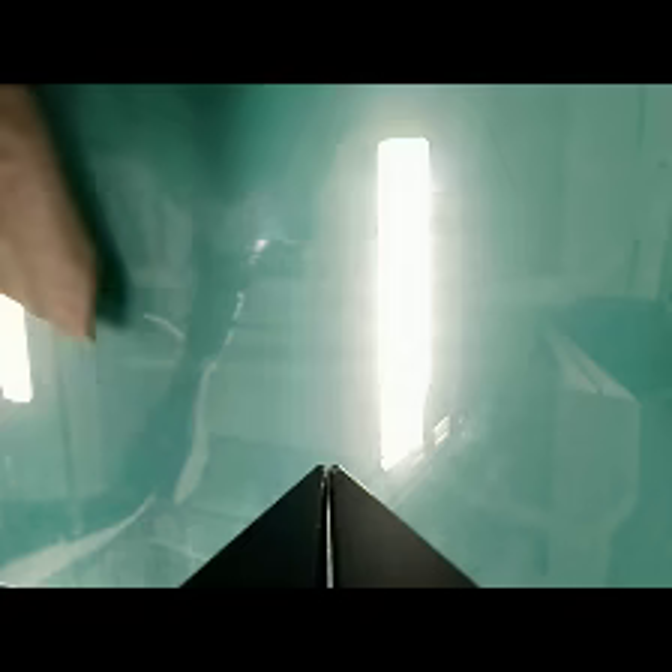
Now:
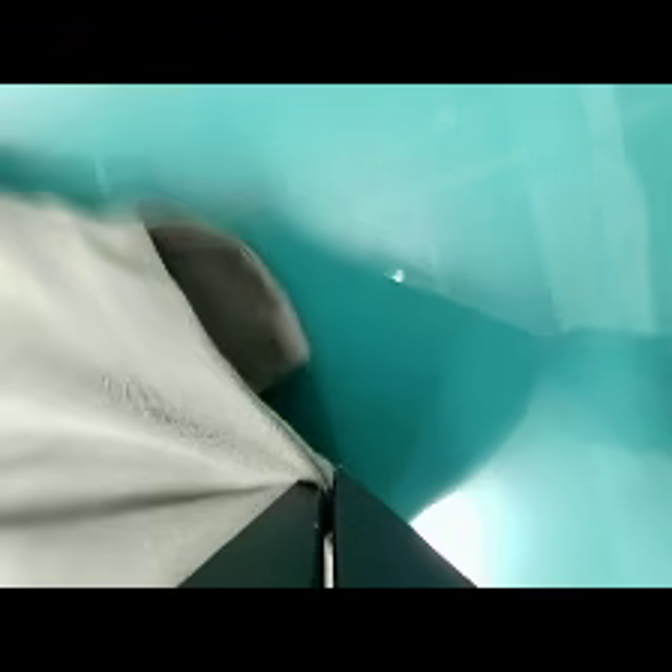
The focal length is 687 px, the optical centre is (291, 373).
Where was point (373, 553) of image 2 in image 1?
on the gripper
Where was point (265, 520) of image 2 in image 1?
on the gripper
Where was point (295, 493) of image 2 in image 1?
on the gripper
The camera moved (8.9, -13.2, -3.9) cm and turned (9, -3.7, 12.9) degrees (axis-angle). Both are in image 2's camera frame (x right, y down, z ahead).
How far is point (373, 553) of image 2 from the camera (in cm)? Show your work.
Same point in image 1: it moves with the camera, so can't triangulate
Depth by eye ≈ 11.7 cm
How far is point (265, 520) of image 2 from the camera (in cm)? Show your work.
Same point in image 1: it moves with the camera, so can't triangulate
Depth by eye ≈ 13.3 cm
